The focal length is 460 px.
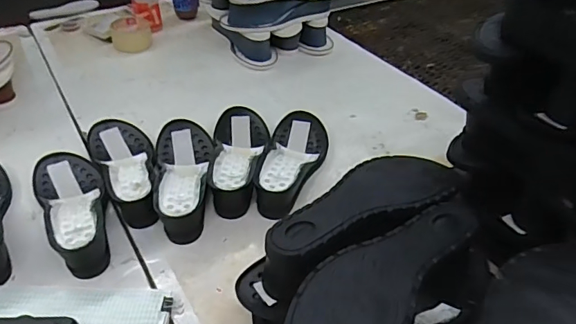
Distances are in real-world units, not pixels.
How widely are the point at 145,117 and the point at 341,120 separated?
34.9cm

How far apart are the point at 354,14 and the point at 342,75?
40.2 centimetres

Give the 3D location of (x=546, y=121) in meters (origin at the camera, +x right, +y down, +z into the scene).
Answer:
(0.259, -0.041, 0.463)

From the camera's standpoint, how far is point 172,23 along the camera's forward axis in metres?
1.132

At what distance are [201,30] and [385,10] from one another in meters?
0.545

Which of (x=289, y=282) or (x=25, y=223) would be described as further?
(x=25, y=223)

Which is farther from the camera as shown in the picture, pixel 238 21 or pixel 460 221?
pixel 238 21

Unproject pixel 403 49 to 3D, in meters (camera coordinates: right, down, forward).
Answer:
(0.295, -0.286, 1.176)

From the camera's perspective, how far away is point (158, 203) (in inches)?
23.12

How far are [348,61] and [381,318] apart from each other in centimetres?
75.3

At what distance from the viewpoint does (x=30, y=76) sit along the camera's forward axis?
0.900 meters

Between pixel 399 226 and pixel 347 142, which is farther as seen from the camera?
pixel 347 142

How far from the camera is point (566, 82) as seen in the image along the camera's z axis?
0.435 metres

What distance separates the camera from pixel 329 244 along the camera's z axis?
425 millimetres

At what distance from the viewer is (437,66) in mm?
1100

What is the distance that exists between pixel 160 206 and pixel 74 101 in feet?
1.279

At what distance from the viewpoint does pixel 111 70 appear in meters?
0.936

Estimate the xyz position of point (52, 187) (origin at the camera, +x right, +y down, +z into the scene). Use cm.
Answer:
(-34.1, 3.7, 66.9)

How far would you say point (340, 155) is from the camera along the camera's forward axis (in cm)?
75.3

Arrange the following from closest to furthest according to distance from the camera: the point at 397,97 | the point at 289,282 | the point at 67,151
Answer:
the point at 289,282, the point at 67,151, the point at 397,97

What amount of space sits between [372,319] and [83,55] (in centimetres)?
87.0

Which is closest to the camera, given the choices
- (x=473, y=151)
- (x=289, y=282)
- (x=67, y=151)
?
(x=289, y=282)

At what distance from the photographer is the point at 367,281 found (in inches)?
15.48
